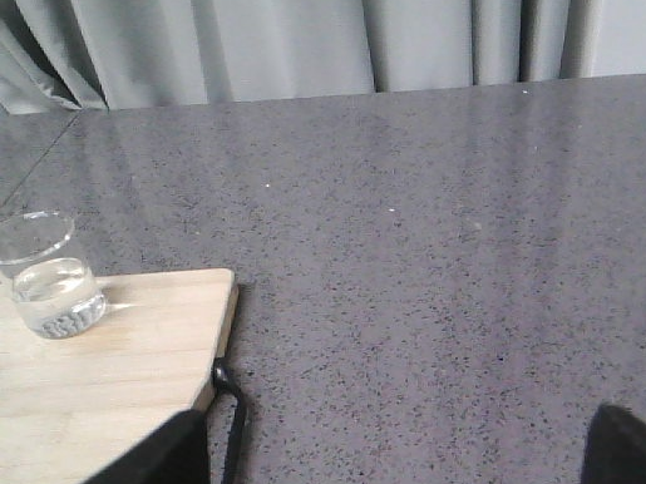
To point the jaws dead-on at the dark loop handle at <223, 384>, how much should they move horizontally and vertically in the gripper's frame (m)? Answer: 0.098 m to the left and 0.100 m down.
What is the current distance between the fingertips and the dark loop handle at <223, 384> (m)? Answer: 0.245 m.
